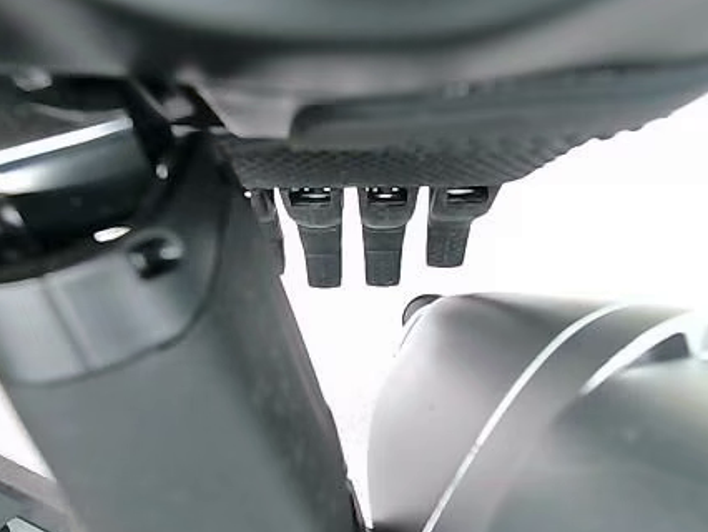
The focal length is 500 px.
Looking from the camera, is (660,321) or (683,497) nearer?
(683,497)

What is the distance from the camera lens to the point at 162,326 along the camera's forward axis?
58mm

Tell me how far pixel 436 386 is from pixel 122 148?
84 mm

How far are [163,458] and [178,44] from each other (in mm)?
49

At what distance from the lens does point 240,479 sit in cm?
6.6

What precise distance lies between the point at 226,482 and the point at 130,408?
1.7 cm

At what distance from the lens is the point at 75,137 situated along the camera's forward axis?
6.2 centimetres

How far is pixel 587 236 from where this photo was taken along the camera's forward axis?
21.23 inches

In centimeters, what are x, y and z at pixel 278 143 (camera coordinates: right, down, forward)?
(-1.3, -2.0, 8.5)

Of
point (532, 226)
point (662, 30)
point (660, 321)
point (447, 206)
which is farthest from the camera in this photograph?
point (532, 226)

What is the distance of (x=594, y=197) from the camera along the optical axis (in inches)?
21.22

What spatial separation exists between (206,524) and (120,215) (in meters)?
0.044

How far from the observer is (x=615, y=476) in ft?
0.234

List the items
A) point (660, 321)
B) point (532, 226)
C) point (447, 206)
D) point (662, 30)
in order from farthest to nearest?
point (532, 226), point (447, 206), point (660, 321), point (662, 30)

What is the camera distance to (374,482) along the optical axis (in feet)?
0.360

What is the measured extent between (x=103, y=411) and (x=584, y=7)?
68 mm

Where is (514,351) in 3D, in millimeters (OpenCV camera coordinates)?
(33, 18, 103)

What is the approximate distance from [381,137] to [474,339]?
0.065 metres

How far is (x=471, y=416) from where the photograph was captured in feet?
0.326

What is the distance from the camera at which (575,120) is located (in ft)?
0.218

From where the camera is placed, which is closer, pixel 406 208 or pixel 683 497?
pixel 683 497

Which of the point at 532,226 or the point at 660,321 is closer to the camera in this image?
the point at 660,321

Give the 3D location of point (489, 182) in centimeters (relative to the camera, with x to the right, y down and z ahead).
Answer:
(2.5, -1.5, 9.8)
